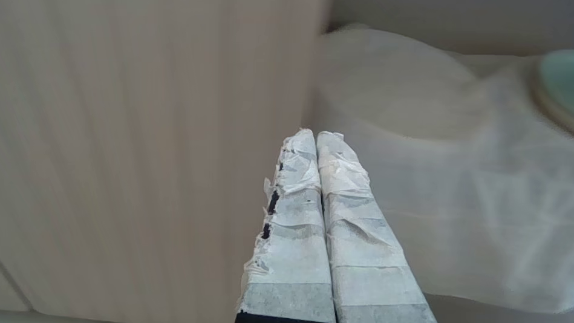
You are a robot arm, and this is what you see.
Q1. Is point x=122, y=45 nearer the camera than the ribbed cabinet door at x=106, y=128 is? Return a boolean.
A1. True

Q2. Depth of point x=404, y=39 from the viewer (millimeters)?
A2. 600 millimeters from the camera.

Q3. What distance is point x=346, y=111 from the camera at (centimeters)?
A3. It's 44.6 centimeters away.

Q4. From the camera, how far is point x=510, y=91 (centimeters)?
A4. About 52.5 centimeters from the camera.

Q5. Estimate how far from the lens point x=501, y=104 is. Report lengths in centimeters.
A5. It's roughly 50.6 centimeters from the lens.

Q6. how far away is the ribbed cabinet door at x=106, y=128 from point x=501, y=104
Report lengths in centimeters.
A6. Roughly 46.6 centimeters in a straight line.

